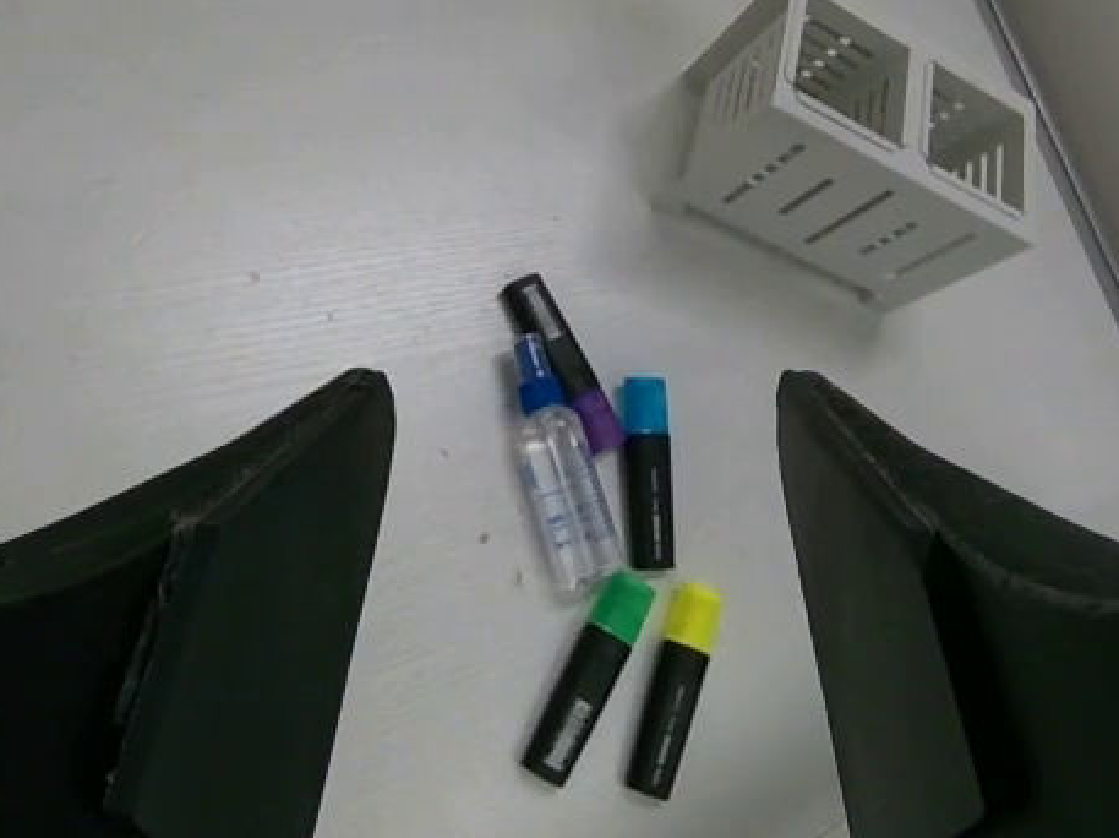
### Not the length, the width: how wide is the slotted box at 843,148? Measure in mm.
Roughly 150 millimeters.

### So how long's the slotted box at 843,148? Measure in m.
Roughly 0.232 meters.

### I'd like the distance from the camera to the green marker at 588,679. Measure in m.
Roughly 0.462 meters.

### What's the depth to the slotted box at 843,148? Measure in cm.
Roughly 50.6 centimeters.

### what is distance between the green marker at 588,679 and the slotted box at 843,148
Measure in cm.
Roughly 29.8 centimeters.

